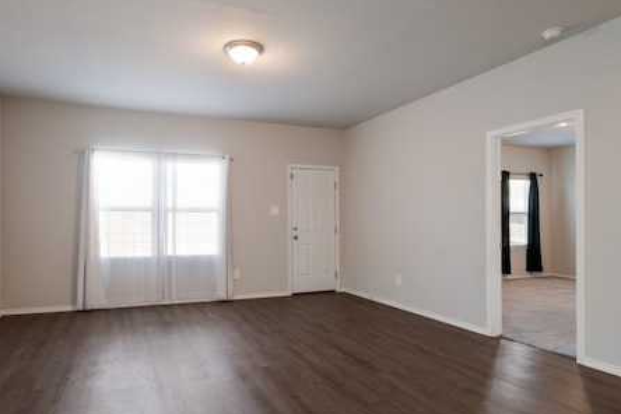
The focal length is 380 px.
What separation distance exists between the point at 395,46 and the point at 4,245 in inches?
192

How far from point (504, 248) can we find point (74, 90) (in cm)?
800

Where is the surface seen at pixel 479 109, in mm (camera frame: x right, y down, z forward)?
(1722, -998, 4235)

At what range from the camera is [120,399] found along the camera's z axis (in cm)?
224

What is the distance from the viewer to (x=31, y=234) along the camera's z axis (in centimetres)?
430

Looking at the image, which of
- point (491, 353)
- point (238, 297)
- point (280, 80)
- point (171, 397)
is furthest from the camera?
point (238, 297)

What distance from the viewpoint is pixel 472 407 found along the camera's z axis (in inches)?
93.8

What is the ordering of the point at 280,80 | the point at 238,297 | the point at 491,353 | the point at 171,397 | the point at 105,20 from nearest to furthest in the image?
the point at 171,397, the point at 105,20, the point at 491,353, the point at 280,80, the point at 238,297

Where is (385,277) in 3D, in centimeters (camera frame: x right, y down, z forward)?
(103, 102, 545)

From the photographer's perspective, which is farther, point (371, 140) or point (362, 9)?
point (371, 140)

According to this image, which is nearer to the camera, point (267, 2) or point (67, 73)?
point (267, 2)

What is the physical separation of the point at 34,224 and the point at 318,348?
12.5ft

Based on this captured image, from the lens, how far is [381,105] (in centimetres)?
519

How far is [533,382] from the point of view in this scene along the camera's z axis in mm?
2823

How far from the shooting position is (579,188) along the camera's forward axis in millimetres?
3367

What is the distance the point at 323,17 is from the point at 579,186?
248cm

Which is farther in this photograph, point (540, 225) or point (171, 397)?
point (540, 225)

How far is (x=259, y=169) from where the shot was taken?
5757mm

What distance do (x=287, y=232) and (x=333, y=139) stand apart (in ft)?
5.84

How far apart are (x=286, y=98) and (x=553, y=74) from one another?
2.67m

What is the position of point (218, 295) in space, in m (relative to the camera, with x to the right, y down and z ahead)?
(-1.36, 1.30, 5.29)

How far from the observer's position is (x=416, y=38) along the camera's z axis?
3.35 meters

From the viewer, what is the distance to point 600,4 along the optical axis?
2.97 metres
